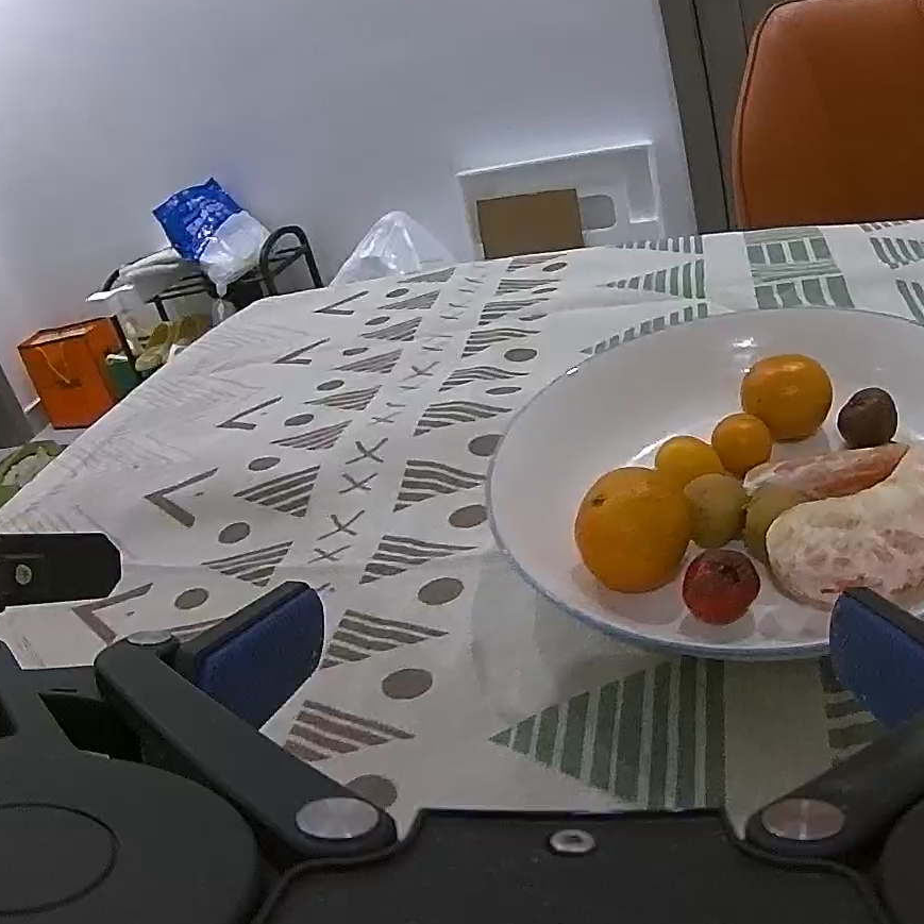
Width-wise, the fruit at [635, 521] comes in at 3.8 centimetres.
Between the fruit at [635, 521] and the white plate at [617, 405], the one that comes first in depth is the fruit.
